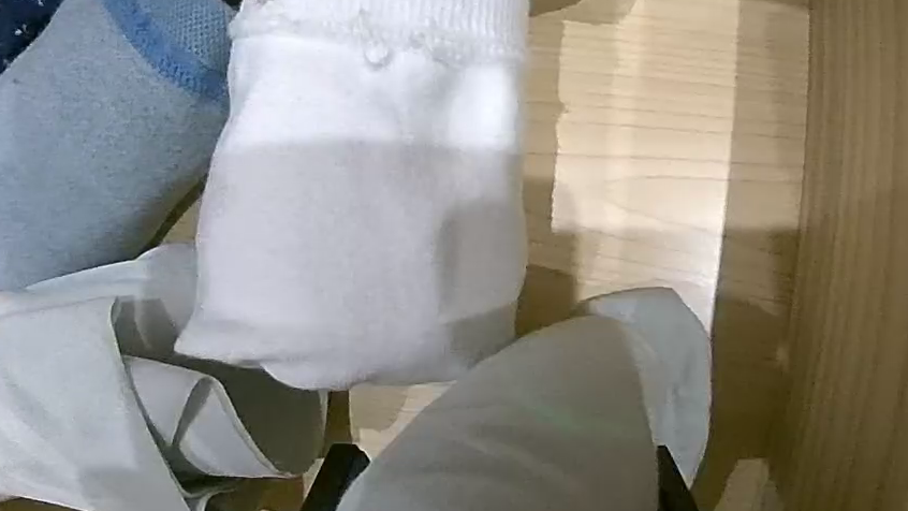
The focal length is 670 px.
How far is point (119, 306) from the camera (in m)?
0.124
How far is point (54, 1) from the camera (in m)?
0.137
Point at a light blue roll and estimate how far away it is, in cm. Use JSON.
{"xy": [83, 133], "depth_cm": 11.5}
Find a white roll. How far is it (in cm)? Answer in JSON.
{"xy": [371, 177], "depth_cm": 11.0}
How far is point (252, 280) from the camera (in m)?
0.110
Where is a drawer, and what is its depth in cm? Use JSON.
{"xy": [896, 103], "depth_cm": 9.8}
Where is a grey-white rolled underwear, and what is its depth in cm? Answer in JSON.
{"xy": [512, 488], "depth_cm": 9.0}
